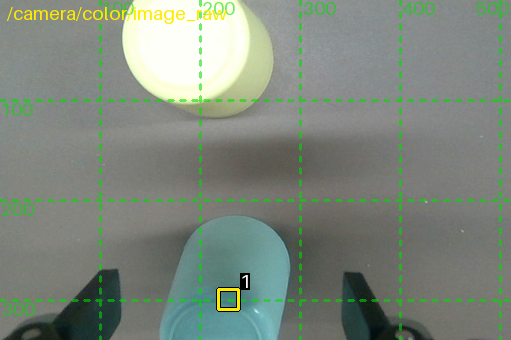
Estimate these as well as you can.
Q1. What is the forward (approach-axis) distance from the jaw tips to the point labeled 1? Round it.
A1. Around 0.01 m

